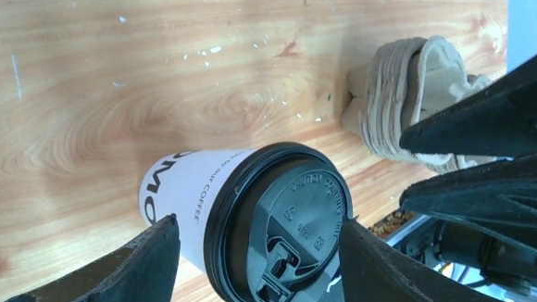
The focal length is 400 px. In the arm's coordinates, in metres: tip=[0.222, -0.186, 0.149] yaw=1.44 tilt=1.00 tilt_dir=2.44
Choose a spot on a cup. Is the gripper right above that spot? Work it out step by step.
Cup: at (256, 200)
Spot straight below the gripper: (206, 211)
Gap right in the picture ≈ 0.016 m
Gap up in the picture ≈ 0.005 m
Picture right, in the arm's axes = (cos(yaw), sin(yaw)) = (cos(1.44), sin(1.44)) = (0.130, 0.991)
Picture up, in the arm's axes = (-sin(yaw), cos(yaw)) = (-0.991, 0.130)
Move = gap right × picture right + gap up × picture up = 0.016 × (0.130, 0.991) + 0.005 × (-0.991, 0.130) = (-0.003, 0.017) m
Target = tip + move = (0.222, -0.186) + (-0.003, 0.017) = (0.219, -0.169) m
Distance to move = √((-0.003)² + 0.017²) = 0.017 m
Lined up (within 0.02 m)? 0.017 < 0.02, so yes
